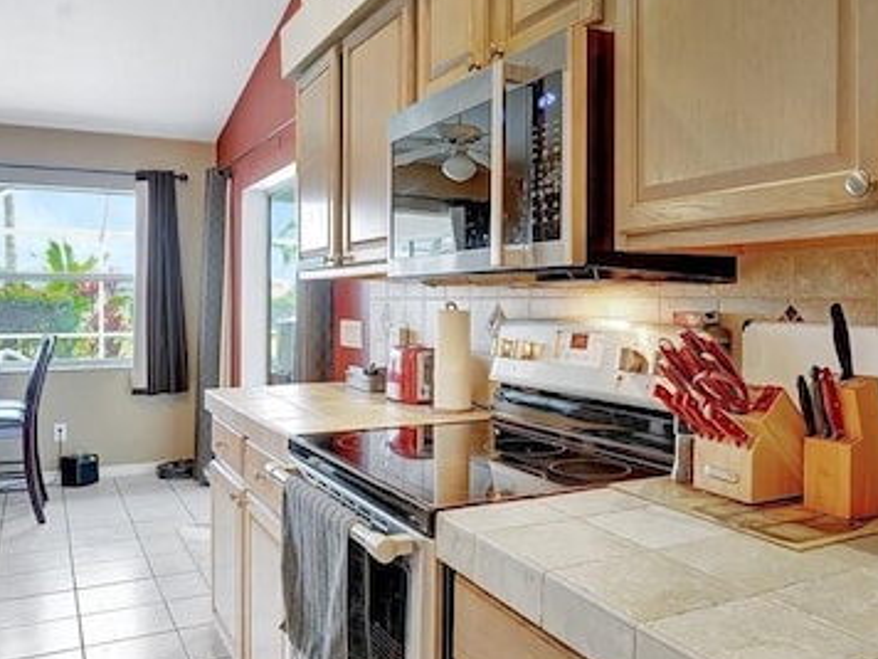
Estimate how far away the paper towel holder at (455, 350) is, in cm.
230.9
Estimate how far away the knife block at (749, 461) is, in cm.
123.4
